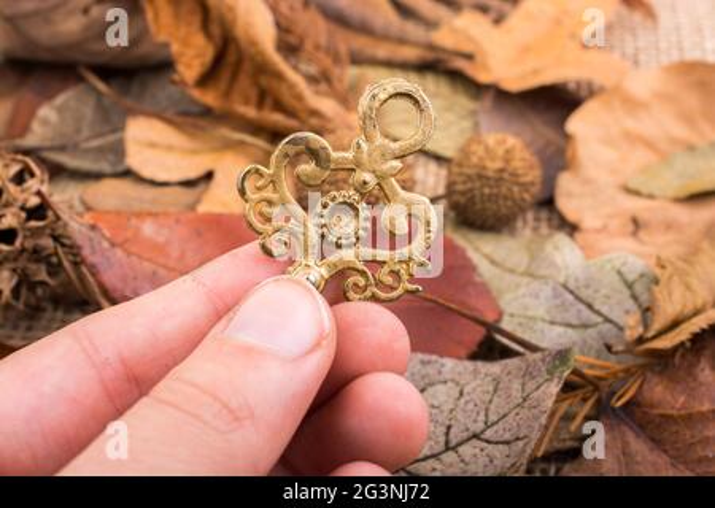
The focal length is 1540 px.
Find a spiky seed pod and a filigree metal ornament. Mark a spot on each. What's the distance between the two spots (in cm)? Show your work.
Spiky seed pod: at (493, 180), depth ≈ 35.8 cm
Filigree metal ornament: at (347, 203), depth ≈ 28.3 cm
Difference in the image plane ≈ 3.4 cm
Depth difference = 35.8 - 28.3 = 7.5 cm
Total distance = sqrt(difference in the image plane^2 + depth difference^2) = sqrt(3.4^2 + 7.5^2) = 8.2 cm
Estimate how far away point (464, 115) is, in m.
0.397
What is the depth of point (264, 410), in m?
0.249
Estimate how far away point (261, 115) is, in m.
0.372
